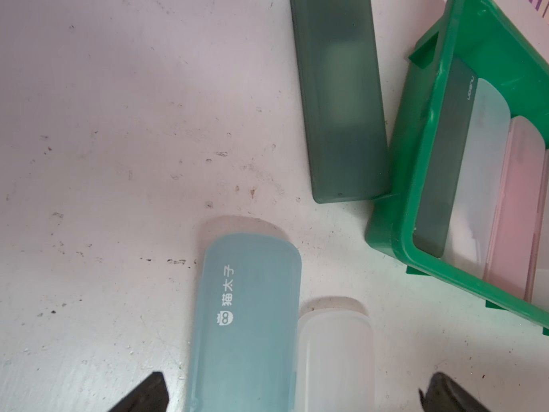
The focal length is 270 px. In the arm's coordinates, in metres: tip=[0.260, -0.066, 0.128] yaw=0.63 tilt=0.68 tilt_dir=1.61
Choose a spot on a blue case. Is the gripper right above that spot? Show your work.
Blue case: at (247, 306)
Where the gripper would land: (236, 325)
Offset right in the picture ≈ 0.007 m
Offset up in the picture ≈ 0.012 m
Picture right, in the arm's axes = (cos(yaw), sin(yaw)) = (cos(0.63), sin(0.63)) = (0.808, 0.589)
Picture up, in the arm's axes = (-sin(yaw), cos(yaw)) = (-0.589, 0.808)
Move = offset right * picture right + offset up * picture up = 0.007 * (0.808, 0.589) + 0.012 * (-0.589, 0.808) = (-0.001, 0.014) m
New position = tip + move = (0.260, -0.066) + (-0.001, 0.014) = (0.259, -0.052) m
Distance to move = sqrt((-0.001)^2 + 0.014^2) = 0.014 m
Lined up (within 0.02 m)? 0.014 < 0.02, so yes
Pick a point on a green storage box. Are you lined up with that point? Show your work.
Green storage box: at (474, 32)
Where the gripper would land: (236, 325)
Offset right in the picture ≈ 0.223 m
Offset up in the picture ≈ 0.252 m
Picture right, in the arm's axes = (cos(yaw), sin(yaw)) = (cos(0.63), sin(0.63)) = (0.808, 0.589)
Picture up, in the arm's axes = (-sin(yaw), cos(yaw)) = (-0.589, 0.808)
Move = offset right * picture right + offset up * picture up = 0.223 * (0.808, 0.589) + 0.252 * (-0.589, 0.808) = (0.032, 0.335) m
New position = tip + move = (0.260, -0.066) + (0.032, 0.335) = (0.292, 0.269) m
Distance to move = sqrt(0.032^2 + 0.335^2) = 0.337 m
Lined up (within 0.02 m)? 0.337 >= 0.02, so no
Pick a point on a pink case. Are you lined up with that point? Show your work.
Pink case: at (508, 257)
Where the gripper would land: (236, 325)
Offset right in the picture ≈ 0.306 m
Offset up in the picture ≈ 0.044 m
Picture right, in the arm's axes = (cos(yaw), sin(yaw)) = (cos(0.63), sin(0.63)) = (0.808, 0.589)
Picture up, in the arm's axes = (-sin(yaw), cos(yaw)) = (-0.589, 0.808)
Move = offset right * picture right + offset up * picture up = 0.306 * (0.808, 0.589) + 0.044 * (-0.589, 0.808) = (0.221, 0.216) m
New position = tip + move = (0.260, -0.066) + (0.221, 0.216) = (0.481, 0.150) m
Distance to move = sqrt(0.221^2 + 0.216^2) = 0.309 m
Lined up (within 0.02 m)? 0.309 >= 0.02, so no
